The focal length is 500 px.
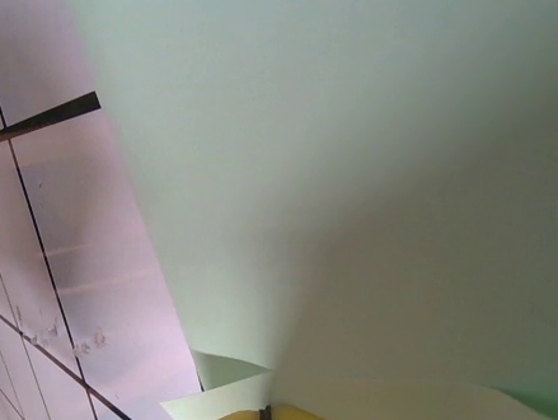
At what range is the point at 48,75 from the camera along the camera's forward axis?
130 mm

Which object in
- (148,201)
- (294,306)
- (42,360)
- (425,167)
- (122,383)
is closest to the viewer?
(425,167)

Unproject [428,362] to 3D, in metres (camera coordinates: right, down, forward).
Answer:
(0.019, 0.019, 0.063)

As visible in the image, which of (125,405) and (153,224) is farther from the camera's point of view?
(125,405)

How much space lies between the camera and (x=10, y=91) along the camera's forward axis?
15.7 centimetres

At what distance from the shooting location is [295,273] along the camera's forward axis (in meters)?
0.08

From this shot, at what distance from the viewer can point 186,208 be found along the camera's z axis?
9.6 cm

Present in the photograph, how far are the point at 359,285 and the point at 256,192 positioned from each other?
2.3 cm

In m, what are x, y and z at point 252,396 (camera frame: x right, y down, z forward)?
(-0.005, 0.037, 0.097)

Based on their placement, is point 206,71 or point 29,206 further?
point 29,206

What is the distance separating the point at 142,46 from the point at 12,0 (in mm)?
68

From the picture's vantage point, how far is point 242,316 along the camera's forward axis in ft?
0.30

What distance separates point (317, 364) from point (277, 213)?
0.03 metres

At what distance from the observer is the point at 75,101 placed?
12.1 centimetres

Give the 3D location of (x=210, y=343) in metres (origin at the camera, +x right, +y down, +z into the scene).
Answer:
(-0.014, 0.028, 0.103)

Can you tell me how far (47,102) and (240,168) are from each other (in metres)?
0.08

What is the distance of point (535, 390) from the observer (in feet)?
0.17

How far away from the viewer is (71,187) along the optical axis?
0.461 ft

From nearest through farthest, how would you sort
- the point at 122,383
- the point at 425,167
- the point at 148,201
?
the point at 425,167
the point at 148,201
the point at 122,383

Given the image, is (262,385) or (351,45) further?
(262,385)

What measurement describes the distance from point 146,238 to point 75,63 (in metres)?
0.04

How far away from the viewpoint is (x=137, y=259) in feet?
0.39
